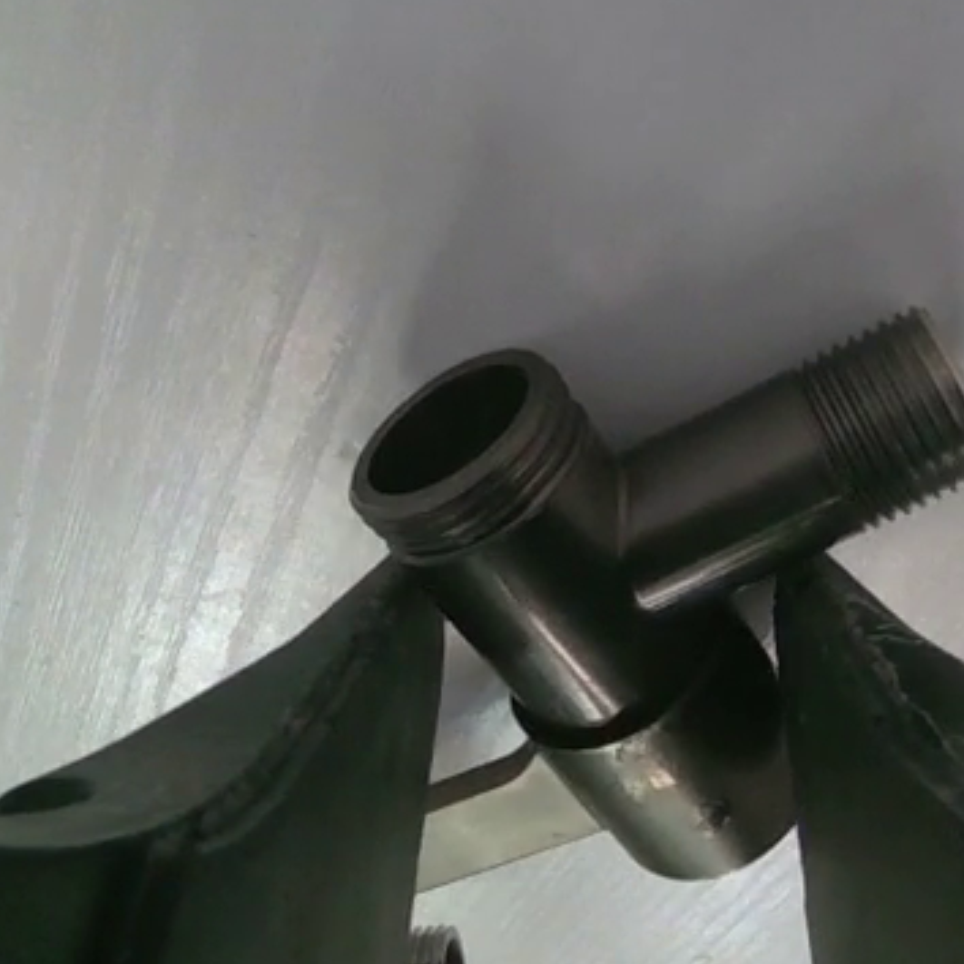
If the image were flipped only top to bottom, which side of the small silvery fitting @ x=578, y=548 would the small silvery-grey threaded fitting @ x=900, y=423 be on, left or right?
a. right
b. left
a
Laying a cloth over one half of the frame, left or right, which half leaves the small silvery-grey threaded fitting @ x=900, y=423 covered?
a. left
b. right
b
